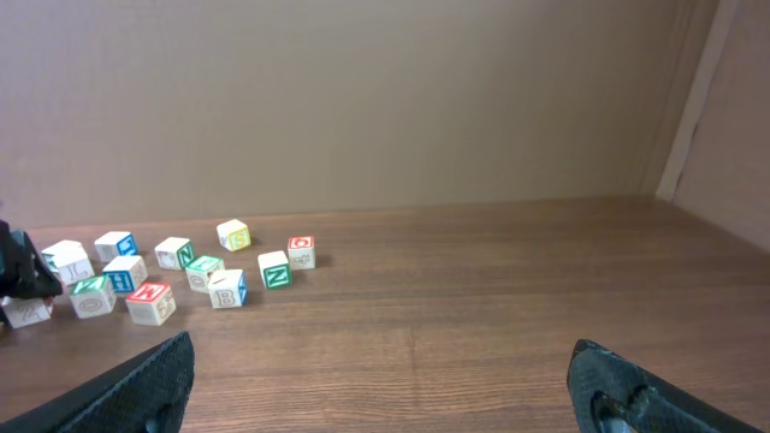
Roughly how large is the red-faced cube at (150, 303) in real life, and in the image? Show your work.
Real size ≈ 4.2 cm
Endpoints: (150, 283), (150, 325)
Size in pixels = 325 − 283 = 42 px
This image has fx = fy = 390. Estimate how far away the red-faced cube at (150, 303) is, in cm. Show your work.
Depth = focal length × real size / size in pixels = 390 × 4.2 / 42 = 39.0 cm
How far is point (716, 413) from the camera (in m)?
0.061
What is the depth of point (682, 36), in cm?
56.5
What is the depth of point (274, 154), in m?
0.588
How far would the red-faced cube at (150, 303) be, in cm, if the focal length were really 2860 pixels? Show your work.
Depth = focal length × real size / size in pixels = 2860 × 4.2 / 42 = 286.0 cm
